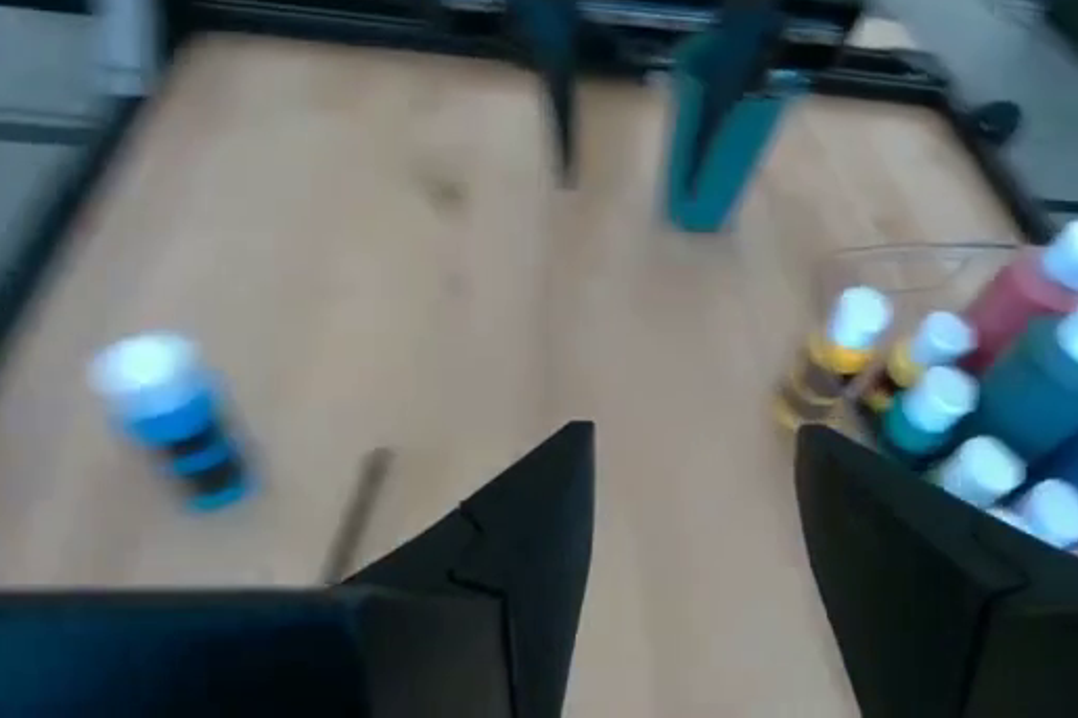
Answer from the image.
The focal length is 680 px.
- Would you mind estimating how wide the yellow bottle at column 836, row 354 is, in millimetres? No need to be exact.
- Approximately 30 millimeters
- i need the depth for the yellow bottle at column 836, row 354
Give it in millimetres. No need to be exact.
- Approximately 365 millimeters
